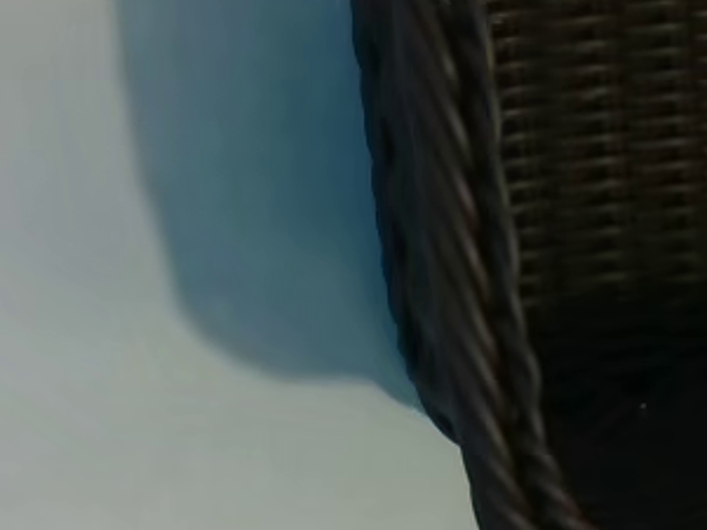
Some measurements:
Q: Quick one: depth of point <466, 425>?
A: About 148 mm
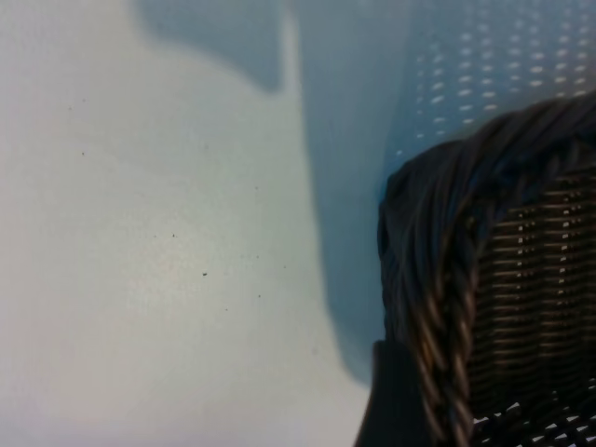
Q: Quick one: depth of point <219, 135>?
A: About 185 mm
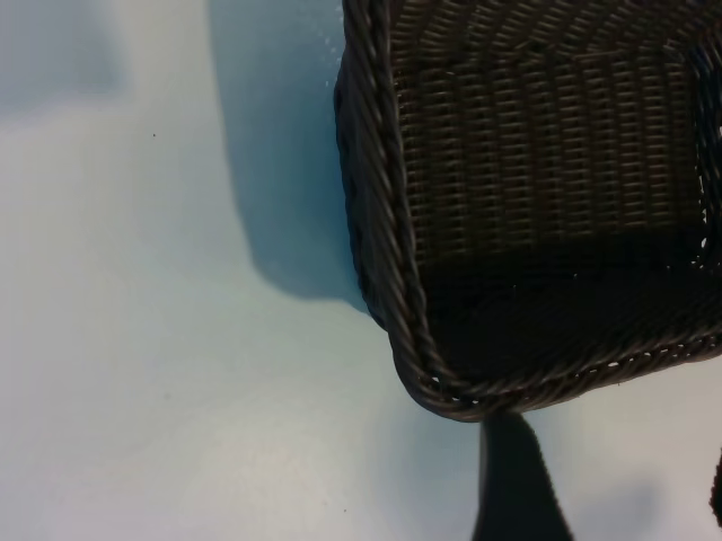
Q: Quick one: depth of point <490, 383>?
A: About 159 mm
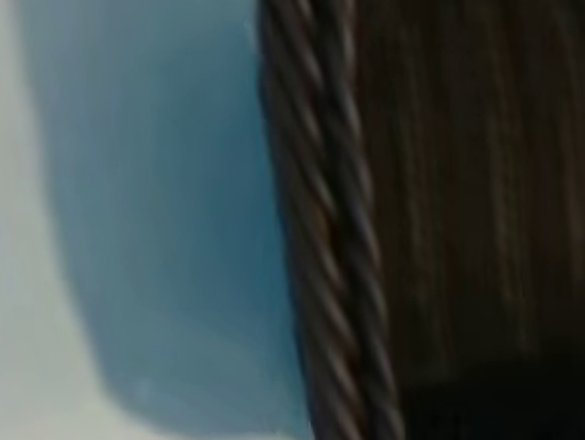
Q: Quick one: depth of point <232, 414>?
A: About 305 mm
